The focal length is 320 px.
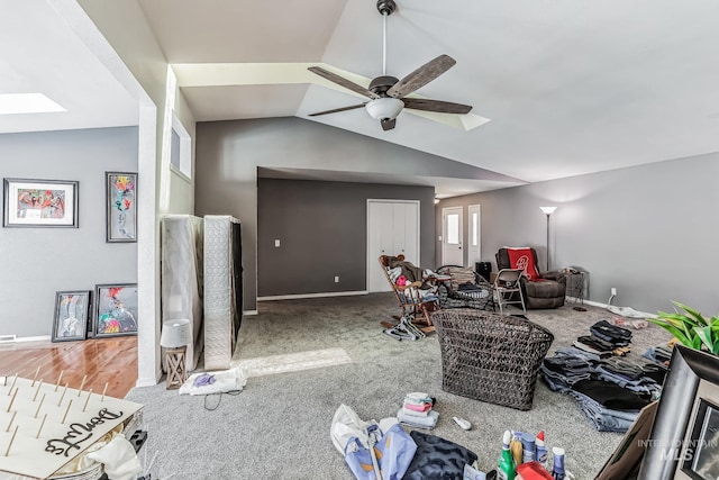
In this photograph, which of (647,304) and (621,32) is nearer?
(621,32)

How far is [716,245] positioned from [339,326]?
4.96 m

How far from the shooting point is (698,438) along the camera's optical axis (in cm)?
81

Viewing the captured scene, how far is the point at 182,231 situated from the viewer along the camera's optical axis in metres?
2.99

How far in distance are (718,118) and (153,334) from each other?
5.96 metres

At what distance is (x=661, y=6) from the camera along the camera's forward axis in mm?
2174

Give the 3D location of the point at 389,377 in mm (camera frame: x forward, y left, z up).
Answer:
(2902, -268, -1232)

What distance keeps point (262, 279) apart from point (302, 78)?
379cm

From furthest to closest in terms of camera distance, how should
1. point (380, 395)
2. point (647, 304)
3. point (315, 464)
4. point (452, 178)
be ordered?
point (452, 178) > point (647, 304) > point (380, 395) > point (315, 464)

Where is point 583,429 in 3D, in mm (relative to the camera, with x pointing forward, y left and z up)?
(2148, -1491, -1263)

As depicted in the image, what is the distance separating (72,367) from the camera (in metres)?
3.12

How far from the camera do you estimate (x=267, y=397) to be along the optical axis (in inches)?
101

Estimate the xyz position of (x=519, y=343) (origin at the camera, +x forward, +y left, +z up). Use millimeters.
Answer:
(2316, -1148, -741)

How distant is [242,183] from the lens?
4.99 metres

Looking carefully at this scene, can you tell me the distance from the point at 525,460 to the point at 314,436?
1.23m

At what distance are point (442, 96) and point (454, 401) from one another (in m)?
3.30

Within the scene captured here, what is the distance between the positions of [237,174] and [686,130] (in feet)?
19.1

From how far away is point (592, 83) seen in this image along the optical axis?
3.14 m

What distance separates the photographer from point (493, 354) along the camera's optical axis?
241 cm

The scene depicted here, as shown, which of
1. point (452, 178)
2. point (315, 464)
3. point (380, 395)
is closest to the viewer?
point (315, 464)

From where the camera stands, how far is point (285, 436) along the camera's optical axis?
207cm

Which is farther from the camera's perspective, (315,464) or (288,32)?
(288,32)

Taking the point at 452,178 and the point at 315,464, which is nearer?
the point at 315,464
